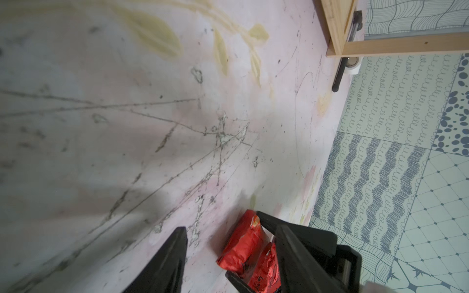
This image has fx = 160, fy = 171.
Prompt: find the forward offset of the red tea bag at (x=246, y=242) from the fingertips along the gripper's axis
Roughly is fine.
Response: 4 centimetres

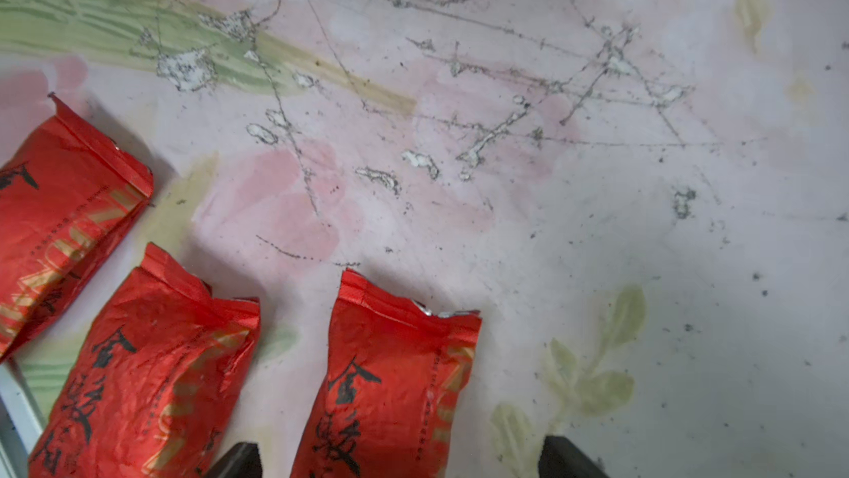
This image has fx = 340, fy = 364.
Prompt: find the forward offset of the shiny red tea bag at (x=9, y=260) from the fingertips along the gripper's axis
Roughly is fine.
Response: 5 centimetres

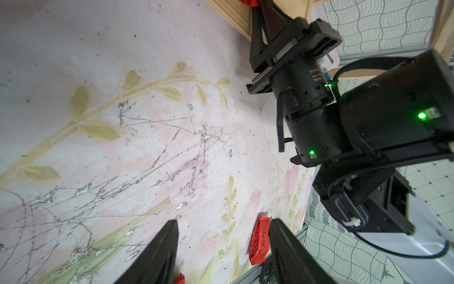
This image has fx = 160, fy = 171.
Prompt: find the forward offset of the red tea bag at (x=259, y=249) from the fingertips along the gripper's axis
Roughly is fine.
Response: 16 centimetres

